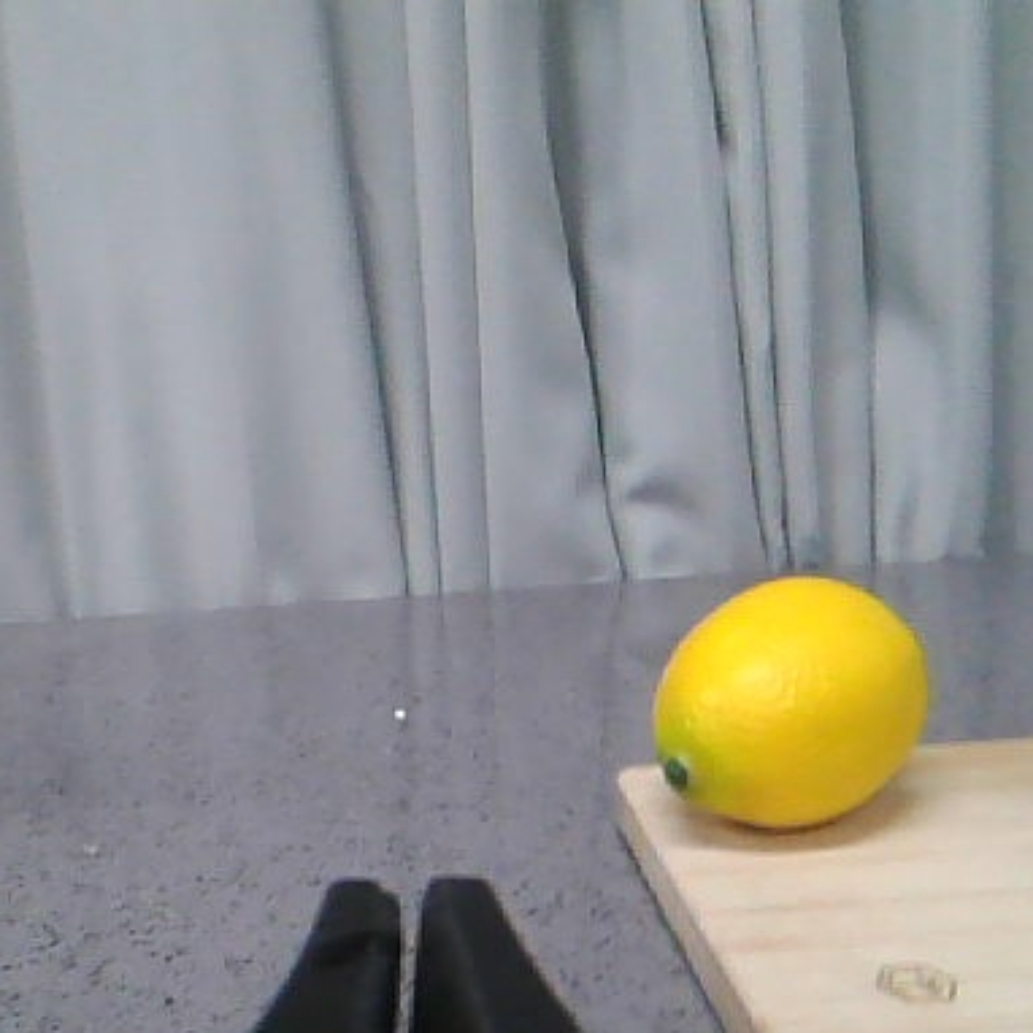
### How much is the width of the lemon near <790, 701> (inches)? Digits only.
3

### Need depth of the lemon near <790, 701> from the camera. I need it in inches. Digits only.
14

